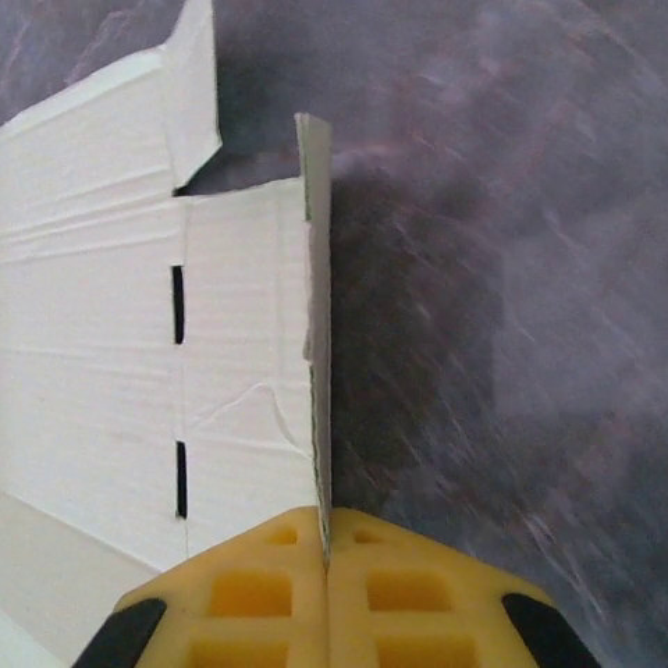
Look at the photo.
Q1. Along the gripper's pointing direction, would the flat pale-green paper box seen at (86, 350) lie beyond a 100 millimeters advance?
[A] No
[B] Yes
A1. [A] No

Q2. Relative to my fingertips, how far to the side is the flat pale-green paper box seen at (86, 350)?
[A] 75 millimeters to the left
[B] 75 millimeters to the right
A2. [A] 75 millimeters to the left

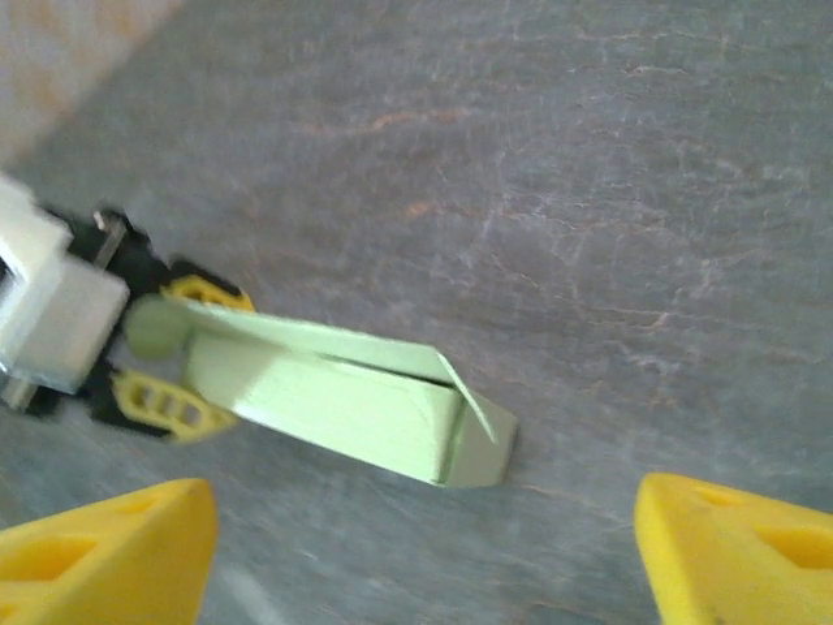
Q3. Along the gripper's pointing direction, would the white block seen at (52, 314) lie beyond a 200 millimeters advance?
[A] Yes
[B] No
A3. [B] No

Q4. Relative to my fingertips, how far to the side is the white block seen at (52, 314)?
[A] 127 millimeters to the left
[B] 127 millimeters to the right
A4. [A] 127 millimeters to the left

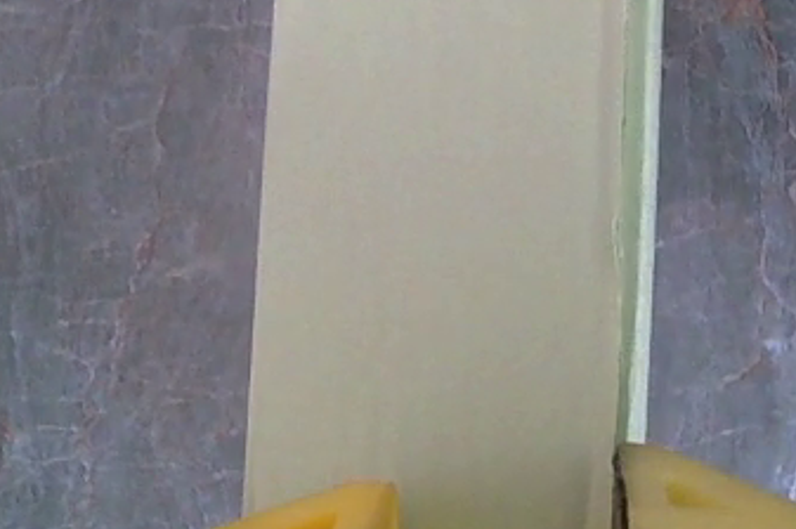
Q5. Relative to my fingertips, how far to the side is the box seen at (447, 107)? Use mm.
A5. 5 millimeters to the left

